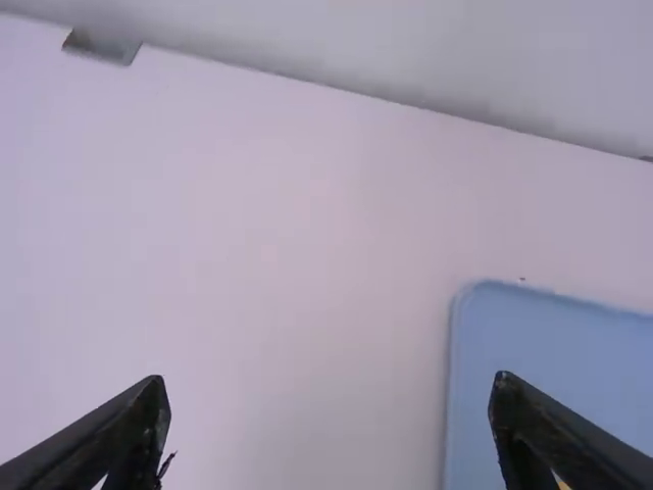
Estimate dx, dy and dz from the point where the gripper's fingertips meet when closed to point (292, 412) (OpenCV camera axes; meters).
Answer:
(-0.024, 0.074, 0.172)

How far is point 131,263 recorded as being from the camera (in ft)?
0.963

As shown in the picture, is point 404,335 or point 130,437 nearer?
point 130,437

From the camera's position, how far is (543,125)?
1.376ft

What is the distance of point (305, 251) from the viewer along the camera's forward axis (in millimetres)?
316

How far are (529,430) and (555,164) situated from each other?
15.15 inches

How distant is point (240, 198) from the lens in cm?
32.8

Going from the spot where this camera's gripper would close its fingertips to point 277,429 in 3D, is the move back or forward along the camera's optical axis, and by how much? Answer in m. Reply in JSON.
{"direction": "forward", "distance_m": 0.166}

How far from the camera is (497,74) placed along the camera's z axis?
1.234 ft

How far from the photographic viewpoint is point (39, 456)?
0.060 m

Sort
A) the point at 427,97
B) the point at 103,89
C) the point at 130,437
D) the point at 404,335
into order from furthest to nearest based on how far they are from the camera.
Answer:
the point at 427,97 > the point at 103,89 > the point at 404,335 > the point at 130,437

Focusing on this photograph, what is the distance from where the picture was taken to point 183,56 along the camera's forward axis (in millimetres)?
384

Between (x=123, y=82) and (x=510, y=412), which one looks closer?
(x=510, y=412)

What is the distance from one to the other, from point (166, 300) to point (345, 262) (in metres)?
0.135

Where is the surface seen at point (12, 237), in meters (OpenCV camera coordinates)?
(-0.230, -0.009, 0.290)

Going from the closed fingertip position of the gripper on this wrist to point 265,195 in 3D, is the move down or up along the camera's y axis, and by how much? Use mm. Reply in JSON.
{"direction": "up", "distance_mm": 80}

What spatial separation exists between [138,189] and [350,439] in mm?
247

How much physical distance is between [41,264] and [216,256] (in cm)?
12.3

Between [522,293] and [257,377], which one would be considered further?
[522,293]

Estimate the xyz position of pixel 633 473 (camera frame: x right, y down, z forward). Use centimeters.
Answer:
(4.2, 3.1, 5.4)

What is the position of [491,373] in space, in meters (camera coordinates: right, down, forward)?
(0.120, 0.091, 0.292)

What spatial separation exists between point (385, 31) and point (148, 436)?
37.0cm

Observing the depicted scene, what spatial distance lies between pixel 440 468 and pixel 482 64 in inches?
13.45

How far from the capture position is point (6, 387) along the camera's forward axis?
0.251 metres

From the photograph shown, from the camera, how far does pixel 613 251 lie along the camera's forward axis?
14.03 inches

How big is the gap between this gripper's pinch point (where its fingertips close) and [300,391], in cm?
18.9

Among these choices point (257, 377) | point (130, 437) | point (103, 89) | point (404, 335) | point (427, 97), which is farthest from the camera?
point (427, 97)
